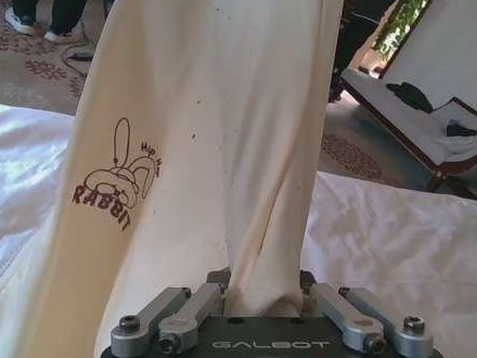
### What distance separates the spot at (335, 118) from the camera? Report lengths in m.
3.93

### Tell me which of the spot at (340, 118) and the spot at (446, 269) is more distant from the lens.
spot at (340, 118)

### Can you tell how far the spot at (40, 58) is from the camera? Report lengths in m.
2.41

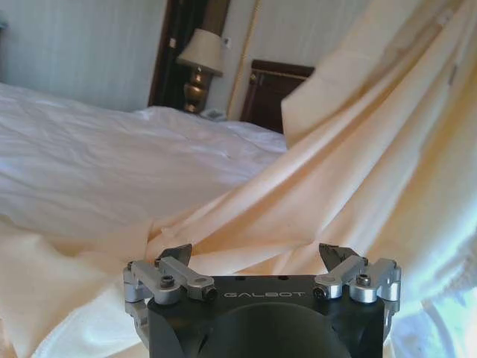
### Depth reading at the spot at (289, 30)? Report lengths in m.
2.29

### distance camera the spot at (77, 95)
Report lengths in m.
3.23

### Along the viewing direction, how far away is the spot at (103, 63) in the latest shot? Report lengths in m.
3.31

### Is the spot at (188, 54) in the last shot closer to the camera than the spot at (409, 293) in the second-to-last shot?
no

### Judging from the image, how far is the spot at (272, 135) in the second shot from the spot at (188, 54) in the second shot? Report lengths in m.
1.18

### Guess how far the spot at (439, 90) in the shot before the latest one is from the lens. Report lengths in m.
4.08

